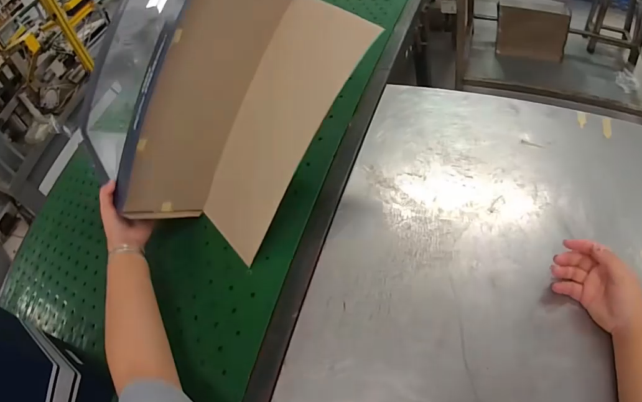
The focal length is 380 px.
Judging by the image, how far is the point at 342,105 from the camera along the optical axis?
72.1 cm

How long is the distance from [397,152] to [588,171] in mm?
331

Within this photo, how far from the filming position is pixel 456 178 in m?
0.57

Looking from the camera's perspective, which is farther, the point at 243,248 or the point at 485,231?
the point at 243,248

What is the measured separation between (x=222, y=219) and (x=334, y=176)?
194mm

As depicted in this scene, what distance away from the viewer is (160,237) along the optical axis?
62.3 cm

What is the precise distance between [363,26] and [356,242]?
1.001ft

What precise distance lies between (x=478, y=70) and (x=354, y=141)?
1730mm

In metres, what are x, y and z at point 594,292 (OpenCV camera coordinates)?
(0.346, 0.116, 0.386)

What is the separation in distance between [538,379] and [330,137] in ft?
1.68

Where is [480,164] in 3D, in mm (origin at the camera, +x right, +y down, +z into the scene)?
(256, -61, 577)

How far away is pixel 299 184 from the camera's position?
629 millimetres

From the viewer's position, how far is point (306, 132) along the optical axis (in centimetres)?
50.3

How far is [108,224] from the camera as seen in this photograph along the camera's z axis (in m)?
0.53

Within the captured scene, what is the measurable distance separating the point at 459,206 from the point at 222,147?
0.39 metres

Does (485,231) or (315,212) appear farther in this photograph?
(315,212)

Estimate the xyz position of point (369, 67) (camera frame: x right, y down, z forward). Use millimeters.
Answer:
(97, -287, 785)

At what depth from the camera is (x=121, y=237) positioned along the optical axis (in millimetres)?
541

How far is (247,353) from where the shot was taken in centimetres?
48.3

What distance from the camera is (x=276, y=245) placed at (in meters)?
0.56

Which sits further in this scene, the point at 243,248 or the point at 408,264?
the point at 243,248
